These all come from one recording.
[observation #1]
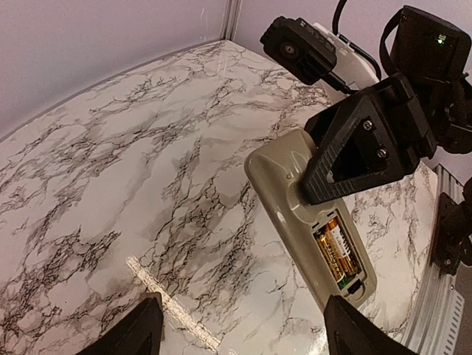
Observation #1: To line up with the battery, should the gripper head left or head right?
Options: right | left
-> right
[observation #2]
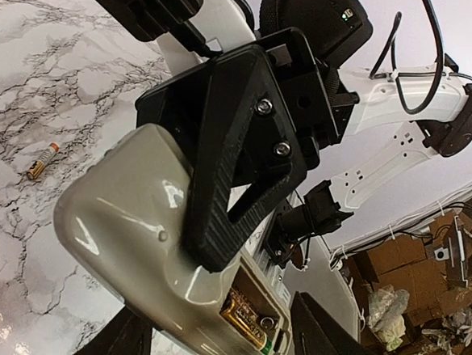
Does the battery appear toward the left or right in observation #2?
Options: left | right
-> left
